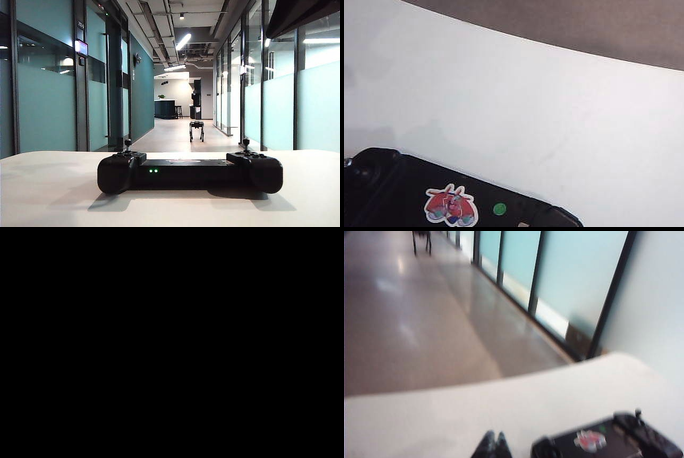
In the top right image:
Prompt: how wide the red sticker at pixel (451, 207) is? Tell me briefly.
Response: The width across the red sticker at pixel (451, 207) works out to 4.0 centimeters.

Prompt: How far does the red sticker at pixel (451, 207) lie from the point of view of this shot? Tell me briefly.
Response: The red sticker at pixel (451, 207) has a depth from the camera of 27.8 centimeters.

